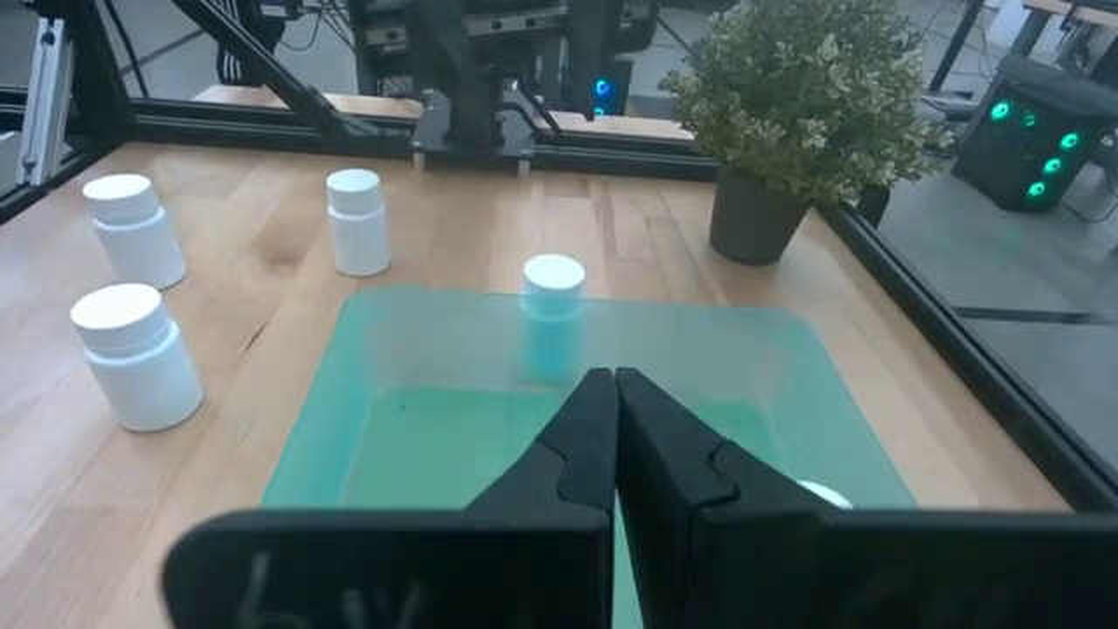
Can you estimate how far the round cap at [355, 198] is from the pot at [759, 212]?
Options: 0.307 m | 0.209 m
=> 0.307 m
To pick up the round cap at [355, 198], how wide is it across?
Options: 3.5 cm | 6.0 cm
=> 3.5 cm
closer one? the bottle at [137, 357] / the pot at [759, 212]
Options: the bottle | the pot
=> the bottle
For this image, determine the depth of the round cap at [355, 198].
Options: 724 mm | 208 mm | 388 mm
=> 388 mm
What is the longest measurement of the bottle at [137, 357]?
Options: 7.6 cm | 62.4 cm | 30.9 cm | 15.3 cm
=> 7.6 cm
